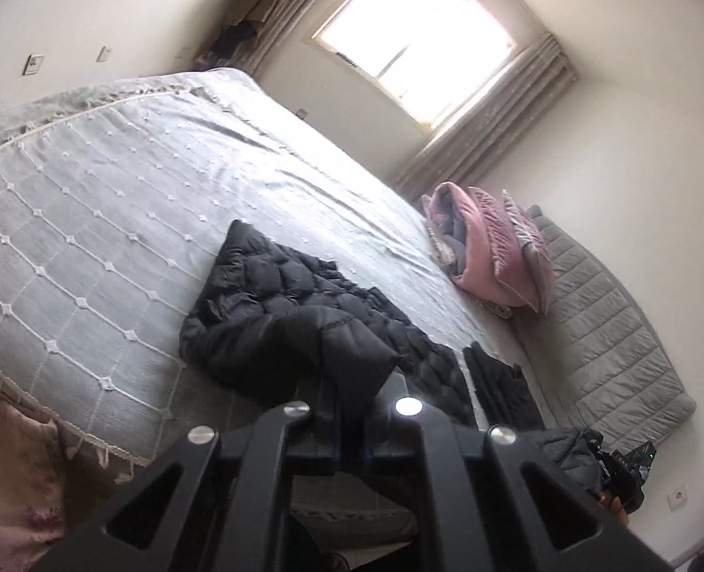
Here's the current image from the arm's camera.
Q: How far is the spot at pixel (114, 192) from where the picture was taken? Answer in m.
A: around 0.347 metres
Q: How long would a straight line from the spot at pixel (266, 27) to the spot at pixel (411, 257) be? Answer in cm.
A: around 189.0 centimetres
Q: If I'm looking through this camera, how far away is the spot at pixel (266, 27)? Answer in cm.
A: around 151.9 centimetres
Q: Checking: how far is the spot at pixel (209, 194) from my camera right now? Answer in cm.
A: around 52.8 centimetres
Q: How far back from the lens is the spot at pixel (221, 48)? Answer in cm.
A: around 151.8 centimetres
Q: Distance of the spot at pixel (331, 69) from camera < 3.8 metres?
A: yes
